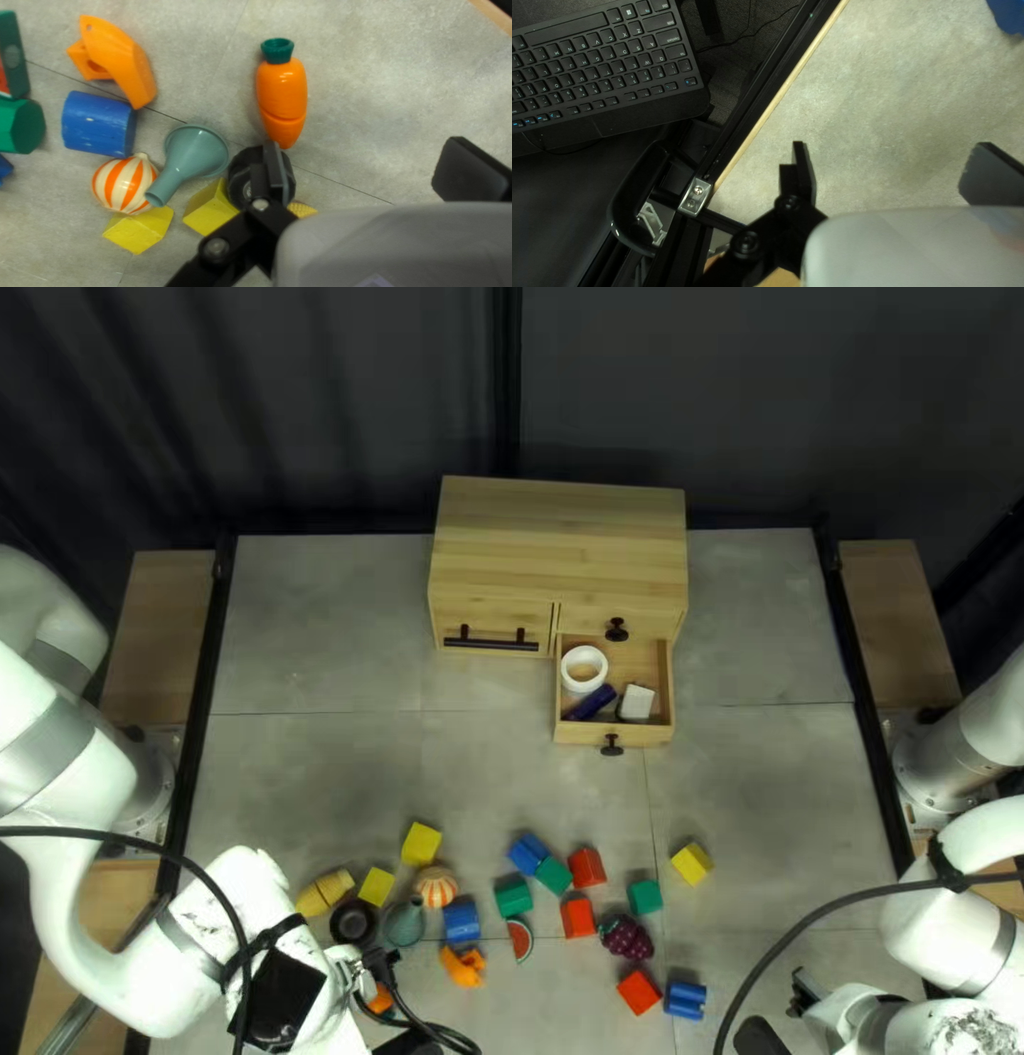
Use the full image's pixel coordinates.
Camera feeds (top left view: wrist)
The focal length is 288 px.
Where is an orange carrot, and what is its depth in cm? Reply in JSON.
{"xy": [283, 95], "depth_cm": 18.3}
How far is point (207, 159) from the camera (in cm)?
22.2
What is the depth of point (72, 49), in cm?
17.2
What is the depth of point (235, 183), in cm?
22.5
